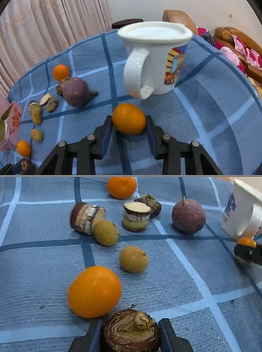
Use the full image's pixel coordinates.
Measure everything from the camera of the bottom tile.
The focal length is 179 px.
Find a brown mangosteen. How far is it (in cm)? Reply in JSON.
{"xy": [131, 340], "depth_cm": 10.1}
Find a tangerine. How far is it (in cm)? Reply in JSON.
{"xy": [122, 185], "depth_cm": 25.8}
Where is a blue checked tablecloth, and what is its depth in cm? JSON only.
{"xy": [40, 223], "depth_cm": 20.1}
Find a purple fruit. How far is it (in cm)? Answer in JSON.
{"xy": [188, 216], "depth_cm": 21.8}
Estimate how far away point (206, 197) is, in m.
0.35
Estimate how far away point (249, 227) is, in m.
0.23
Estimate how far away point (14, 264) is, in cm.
15.1
